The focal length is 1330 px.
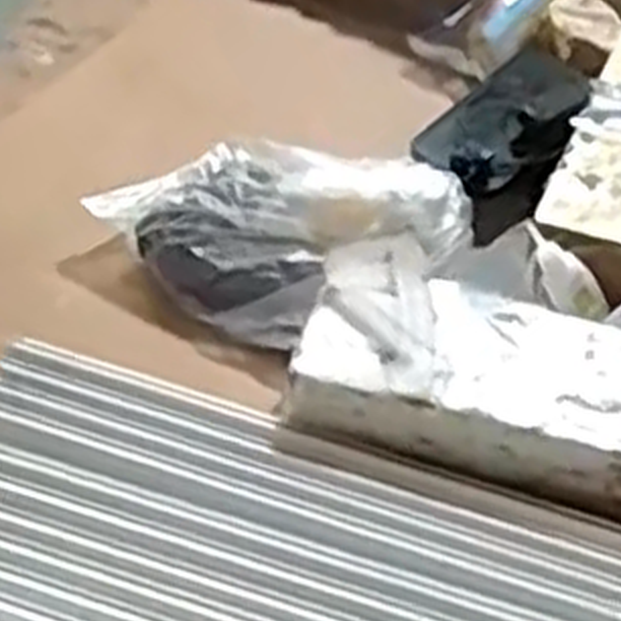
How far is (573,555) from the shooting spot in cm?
73.0

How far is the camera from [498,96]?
3.545 feet

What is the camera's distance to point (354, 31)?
118.2 cm

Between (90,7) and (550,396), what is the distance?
62.7cm

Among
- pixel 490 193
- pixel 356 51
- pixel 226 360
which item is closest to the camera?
pixel 226 360

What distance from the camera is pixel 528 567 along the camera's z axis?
730 mm

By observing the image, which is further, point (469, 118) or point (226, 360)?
point (469, 118)

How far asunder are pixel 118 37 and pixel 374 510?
0.57 m

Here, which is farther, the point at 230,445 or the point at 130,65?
the point at 130,65

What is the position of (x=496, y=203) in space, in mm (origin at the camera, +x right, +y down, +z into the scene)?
(141, -81, 1022)

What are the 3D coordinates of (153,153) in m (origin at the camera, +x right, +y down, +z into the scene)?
(-0.122, -0.122, 1.038)

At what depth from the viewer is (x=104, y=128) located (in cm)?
105.2

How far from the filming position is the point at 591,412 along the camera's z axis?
0.76 m

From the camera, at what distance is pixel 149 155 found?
3.397ft

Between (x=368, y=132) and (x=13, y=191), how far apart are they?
306 mm

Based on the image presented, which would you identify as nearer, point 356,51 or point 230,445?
point 230,445

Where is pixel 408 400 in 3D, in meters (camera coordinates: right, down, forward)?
(0.056, 0.052, 0.765)

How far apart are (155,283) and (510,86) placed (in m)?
0.36

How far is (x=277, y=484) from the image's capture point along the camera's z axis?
77.3cm

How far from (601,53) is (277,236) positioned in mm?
369

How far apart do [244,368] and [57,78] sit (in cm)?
35.8

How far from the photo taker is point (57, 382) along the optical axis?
82.3cm

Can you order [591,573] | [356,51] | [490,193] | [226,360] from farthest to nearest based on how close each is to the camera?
[356,51], [490,193], [226,360], [591,573]
